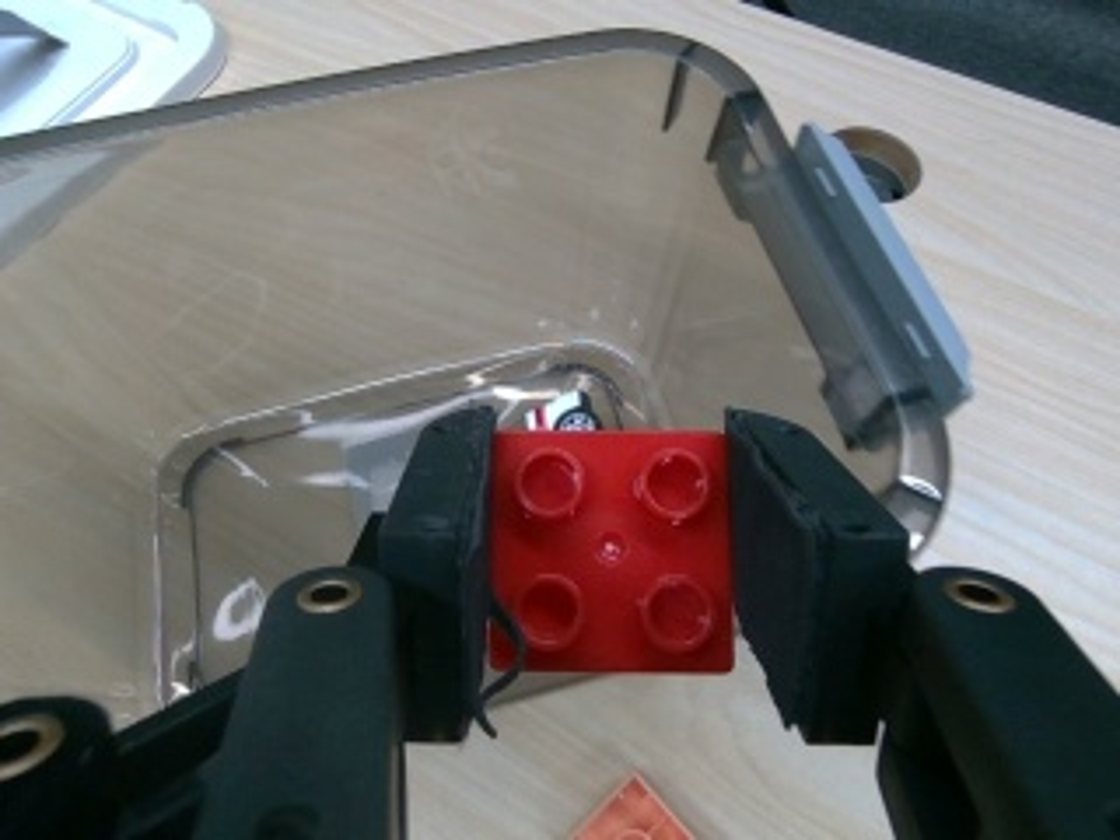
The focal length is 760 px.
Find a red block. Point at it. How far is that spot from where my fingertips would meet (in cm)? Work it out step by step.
Where the fingertips would meet: at (604, 464), depth ≈ 11.2 cm
Red block: at (610, 530), depth ≈ 10.1 cm
Ahead = object depth − fingertip depth = 10.1 − 11.2 = -1.1 cm
Right of the fingertips ≈ 0.0 cm
Down from the fingertips ≈ 0.8 cm
Distance = √(ahead² + right² + down²) = √((-1.1)² + 0.0² + 0.8²) = 1.4 cm
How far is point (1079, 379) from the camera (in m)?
0.310
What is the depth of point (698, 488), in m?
0.102
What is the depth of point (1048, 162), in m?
0.364
